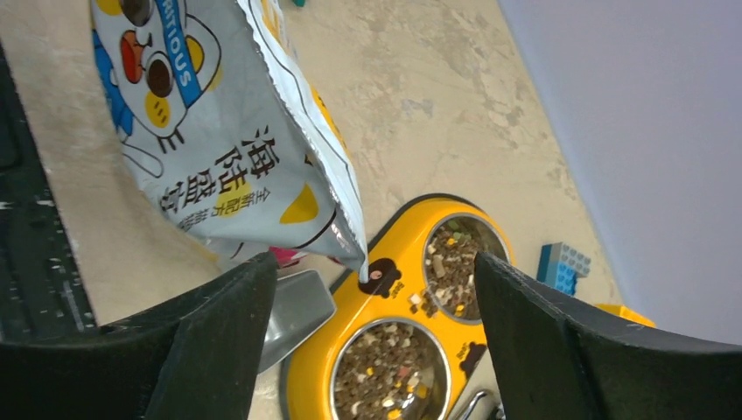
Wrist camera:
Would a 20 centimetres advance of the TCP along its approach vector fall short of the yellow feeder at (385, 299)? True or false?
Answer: false
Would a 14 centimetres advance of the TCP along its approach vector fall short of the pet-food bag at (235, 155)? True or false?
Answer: false
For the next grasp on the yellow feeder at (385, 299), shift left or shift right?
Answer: Right, judging by the image.
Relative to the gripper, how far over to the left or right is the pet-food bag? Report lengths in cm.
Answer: 7.9 centimetres left to line up with the pet-food bag.
